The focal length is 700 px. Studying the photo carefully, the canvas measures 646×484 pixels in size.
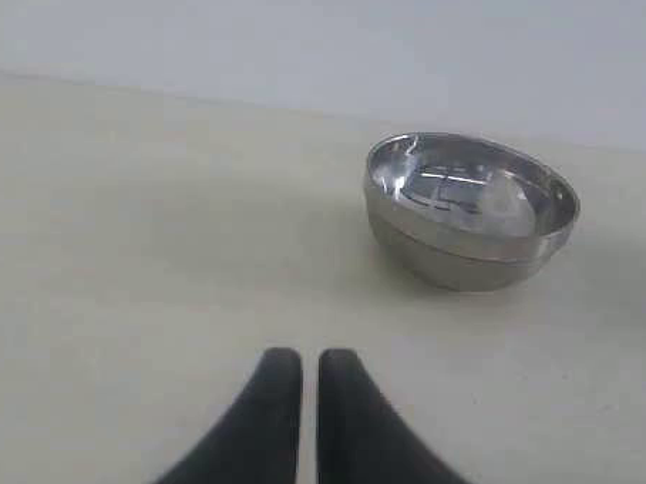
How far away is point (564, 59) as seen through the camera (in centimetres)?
64.6

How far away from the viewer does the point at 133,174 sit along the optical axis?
0.54 metres

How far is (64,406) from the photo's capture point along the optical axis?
0.34 m

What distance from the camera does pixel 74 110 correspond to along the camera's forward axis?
615mm

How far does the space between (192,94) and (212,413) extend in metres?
0.40

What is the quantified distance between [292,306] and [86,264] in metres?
0.13

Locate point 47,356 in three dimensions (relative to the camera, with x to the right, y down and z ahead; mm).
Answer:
(-144, 60, 369)

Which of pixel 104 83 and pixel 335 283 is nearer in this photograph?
pixel 335 283

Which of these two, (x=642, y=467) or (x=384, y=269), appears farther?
(x=384, y=269)

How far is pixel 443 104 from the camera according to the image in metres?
0.68

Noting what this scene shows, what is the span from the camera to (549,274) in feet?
1.64

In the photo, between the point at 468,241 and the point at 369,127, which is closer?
the point at 468,241

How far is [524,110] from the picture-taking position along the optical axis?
2.228 ft

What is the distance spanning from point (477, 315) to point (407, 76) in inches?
11.45

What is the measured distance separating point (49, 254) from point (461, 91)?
40.8 centimetres

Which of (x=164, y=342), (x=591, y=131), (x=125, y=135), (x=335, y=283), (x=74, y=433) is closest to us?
(x=74, y=433)

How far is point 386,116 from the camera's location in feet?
2.24

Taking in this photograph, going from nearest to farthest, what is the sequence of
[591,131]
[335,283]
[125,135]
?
1. [335,283]
2. [125,135]
3. [591,131]

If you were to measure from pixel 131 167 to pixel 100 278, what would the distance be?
143mm

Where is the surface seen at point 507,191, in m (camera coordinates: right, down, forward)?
(0.128, -0.035, 0.487)

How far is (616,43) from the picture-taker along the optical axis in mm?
636

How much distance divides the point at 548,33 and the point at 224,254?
37.0 cm

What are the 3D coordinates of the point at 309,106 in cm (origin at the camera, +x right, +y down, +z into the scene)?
(-1.3, -13.2, 67.6)
